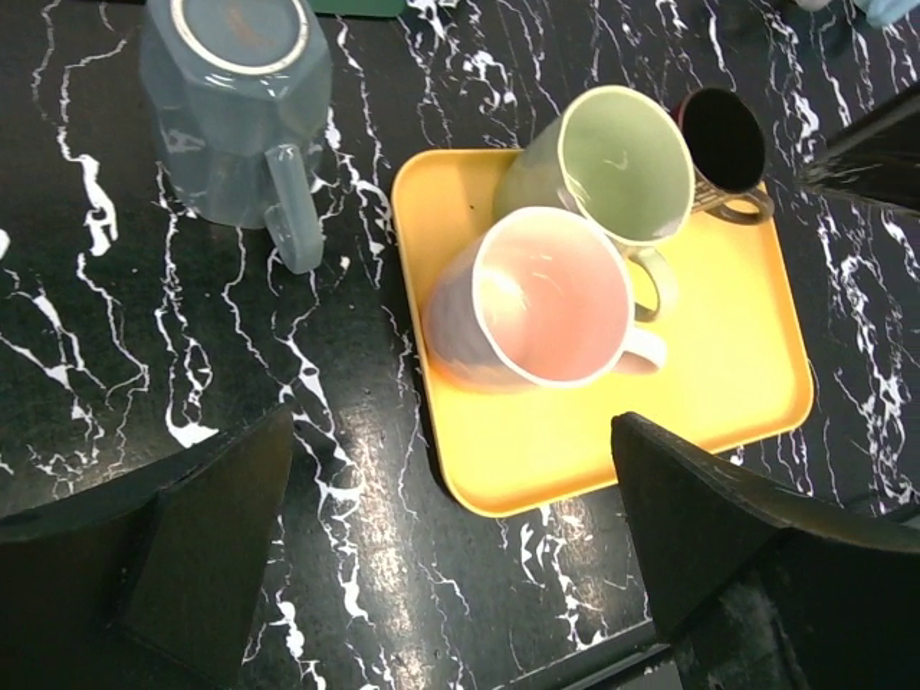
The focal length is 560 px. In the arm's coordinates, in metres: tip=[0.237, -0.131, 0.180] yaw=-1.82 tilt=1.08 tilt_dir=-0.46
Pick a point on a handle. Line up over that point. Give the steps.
Handle: at (292, 222)
Spot straight below the gripper: (343, 436)
Gap right in the picture ≈ -0.038 m
Gap up in the picture ≈ 0.093 m
Picture right, in the arm's axes = (cos(yaw), sin(yaw)) = (cos(-1.82), sin(-1.82)) = (-0.247, -0.969)
Picture up, in the arm's axes = (-sin(yaw), cos(yaw)) = (0.969, -0.247)
Move = gap right × picture right + gap up × picture up = -0.038 × (-0.247, -0.969) + 0.093 × (0.969, -0.247) = (0.100, 0.014) m
Target = tip + move = (0.237, -0.131) + (0.100, 0.014) = (0.337, -0.117) m
Distance to move = √(0.100² + 0.014²) = 0.101 m
Lined up before the move (within 0.02 m)? 0.101 ≥ 0.02, so no
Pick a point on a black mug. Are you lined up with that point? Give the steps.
Black mug: at (723, 135)
Spot straight below the gripper: (343, 436)
Gap right in the picture ≈ 0.213 m
Gap up in the picture ≈ 0.188 m
Picture right, in the arm's axes = (cos(yaw), sin(yaw)) = (cos(-1.82), sin(-1.82)) = (-0.247, -0.969)
Picture up, in the arm's axes = (-sin(yaw), cos(yaw)) = (0.969, -0.247)
Move = gap right × picture right + gap up × picture up = 0.213 × (-0.247, -0.969) + 0.188 × (0.969, -0.247) = (0.130, -0.253) m
Target = tip + move = (0.237, -0.131) + (0.130, -0.253) = (0.367, -0.384) m
Distance to move = √(0.130² + (-0.253)²) = 0.284 m
Lined up (within 0.02 m)? 0.284 ≥ 0.02, so no
